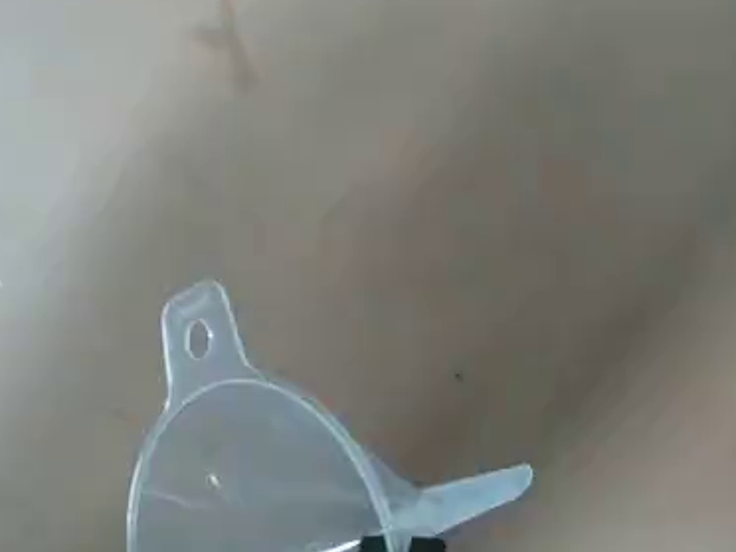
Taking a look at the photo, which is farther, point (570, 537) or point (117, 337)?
point (570, 537)

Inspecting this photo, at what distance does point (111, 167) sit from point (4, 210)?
5.0cm

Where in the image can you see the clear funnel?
(264, 507)

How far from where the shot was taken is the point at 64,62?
0.36 meters

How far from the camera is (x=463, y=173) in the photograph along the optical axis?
0.41m

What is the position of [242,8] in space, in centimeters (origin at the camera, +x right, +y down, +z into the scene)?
(-5.6, -12.2, 36.7)

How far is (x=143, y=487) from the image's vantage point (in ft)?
0.69

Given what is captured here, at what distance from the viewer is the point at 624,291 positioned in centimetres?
44.8

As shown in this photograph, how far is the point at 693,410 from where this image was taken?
1.577 feet

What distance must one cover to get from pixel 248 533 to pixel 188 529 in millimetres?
16

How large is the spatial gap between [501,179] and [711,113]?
0.14 metres

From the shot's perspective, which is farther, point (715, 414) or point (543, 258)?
point (715, 414)

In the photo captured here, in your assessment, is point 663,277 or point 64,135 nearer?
point 64,135

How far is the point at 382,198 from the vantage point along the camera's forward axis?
0.40 m

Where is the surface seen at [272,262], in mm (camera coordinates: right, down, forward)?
(-48, -6, 396)

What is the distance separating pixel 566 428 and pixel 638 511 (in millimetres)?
90

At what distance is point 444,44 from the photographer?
0.39 m

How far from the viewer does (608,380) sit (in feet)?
1.51
